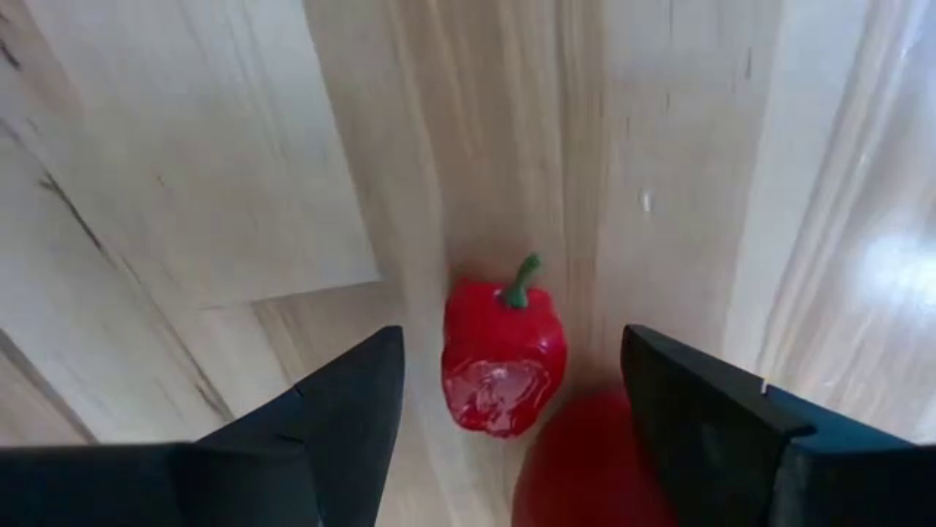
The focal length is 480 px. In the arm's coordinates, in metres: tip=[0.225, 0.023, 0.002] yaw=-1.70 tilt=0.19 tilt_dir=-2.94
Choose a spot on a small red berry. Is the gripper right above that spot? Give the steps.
Small red berry: pixel (502, 359)
Where the gripper would land: (524, 346)
Offset right in the picture ≈ -0.005 m
Offset up in the picture ≈ 0.002 m
Picture right, in the arm's axes = (cos(yaw), sin(yaw)) = (cos(-1.70), sin(-1.70)) = (-0.129, -0.992)
Picture up, in the arm's axes = (-sin(yaw), cos(yaw)) = (0.992, -0.129)
Move = offset right × picture right + offset up × picture up = -0.005 × (-0.129, -0.992) + 0.002 × (0.992, -0.129) = (0.003, 0.005) m
Goal = tip + move = (0.225, 0.023) + (0.003, 0.005) = (0.228, 0.028) m
Length of the move = √(0.003² + 0.005²) = 0.006 m
Lined up (within 0.02 m)? 0.006 < 0.02, so yes
